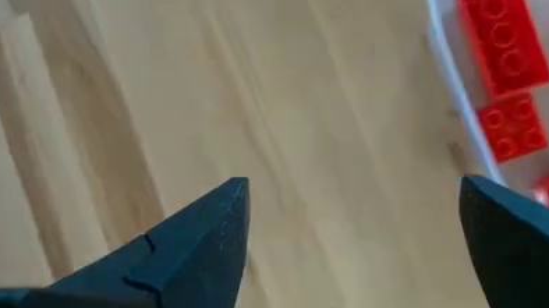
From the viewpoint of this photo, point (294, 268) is 11 inches away.
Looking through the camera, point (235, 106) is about 11 inches away.
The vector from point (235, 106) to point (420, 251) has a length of 6 inches.
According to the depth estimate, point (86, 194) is 12 inches from the camera.
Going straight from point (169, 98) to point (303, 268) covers 5 inches.
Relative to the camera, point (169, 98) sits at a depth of 11 inches.
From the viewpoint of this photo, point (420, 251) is 10 inches away.
